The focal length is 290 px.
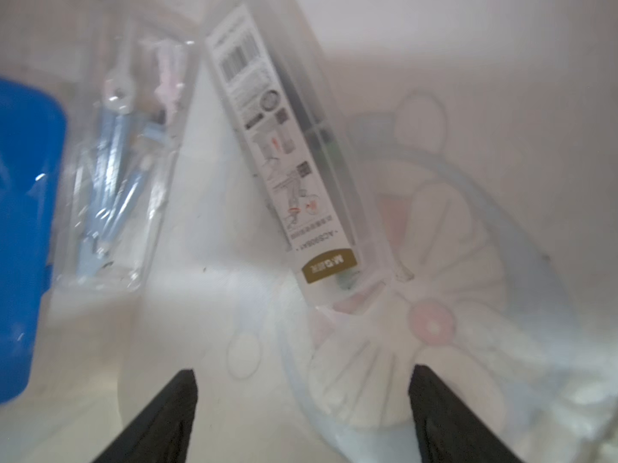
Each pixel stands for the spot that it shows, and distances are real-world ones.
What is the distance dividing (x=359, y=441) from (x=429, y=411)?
82 millimetres

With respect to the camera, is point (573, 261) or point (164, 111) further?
point (164, 111)

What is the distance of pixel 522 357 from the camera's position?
12.6 centimetres

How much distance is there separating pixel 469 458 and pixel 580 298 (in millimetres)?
85

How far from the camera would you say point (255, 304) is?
167 mm

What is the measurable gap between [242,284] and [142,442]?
10.2 centimetres

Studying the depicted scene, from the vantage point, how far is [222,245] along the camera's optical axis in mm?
166

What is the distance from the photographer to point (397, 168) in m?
0.131

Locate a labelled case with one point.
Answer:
[283, 149]

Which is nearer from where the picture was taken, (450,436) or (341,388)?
(450,436)

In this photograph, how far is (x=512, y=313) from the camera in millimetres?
126

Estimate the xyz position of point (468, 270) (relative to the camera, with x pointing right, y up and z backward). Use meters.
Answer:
(0.069, -0.016, -0.130)

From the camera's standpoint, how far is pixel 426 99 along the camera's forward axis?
4.84 inches

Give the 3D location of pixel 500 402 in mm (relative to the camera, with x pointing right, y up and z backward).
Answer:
(83, -69, -131)

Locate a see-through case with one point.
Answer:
[120, 158]

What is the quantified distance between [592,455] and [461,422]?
8.9 cm

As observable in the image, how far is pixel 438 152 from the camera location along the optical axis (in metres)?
0.126

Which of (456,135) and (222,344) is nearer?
(456,135)

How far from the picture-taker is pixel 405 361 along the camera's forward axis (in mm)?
144
